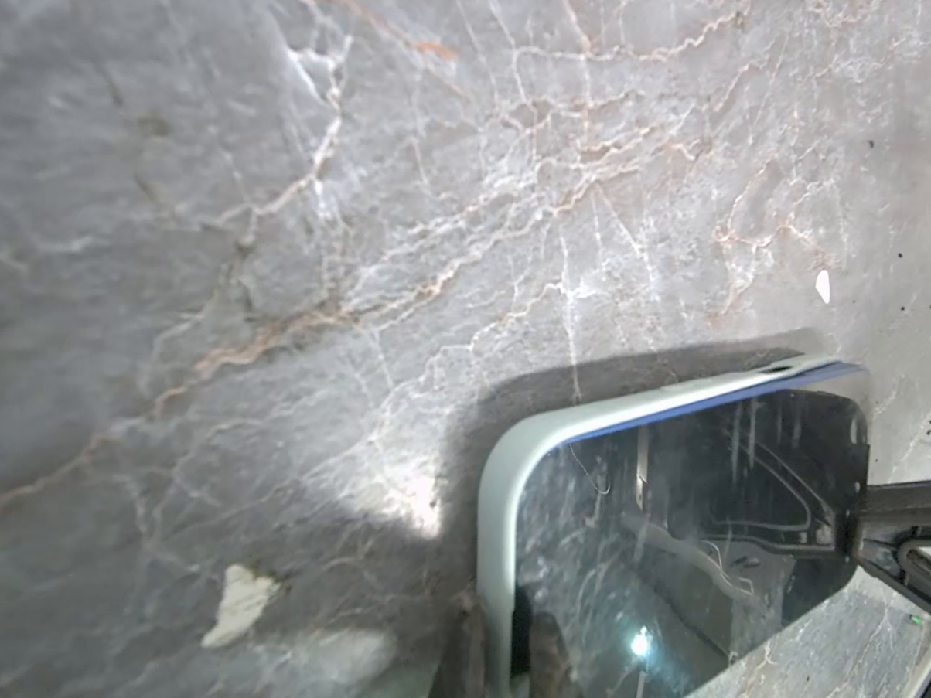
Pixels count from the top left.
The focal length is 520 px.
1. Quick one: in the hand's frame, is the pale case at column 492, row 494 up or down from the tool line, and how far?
Move 2.3 cm up.
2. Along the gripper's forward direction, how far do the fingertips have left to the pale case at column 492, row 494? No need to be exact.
The pale case at column 492, row 494: 1 centimetre.
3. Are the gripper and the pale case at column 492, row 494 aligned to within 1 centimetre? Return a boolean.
false
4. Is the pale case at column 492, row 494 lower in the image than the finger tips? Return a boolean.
False.
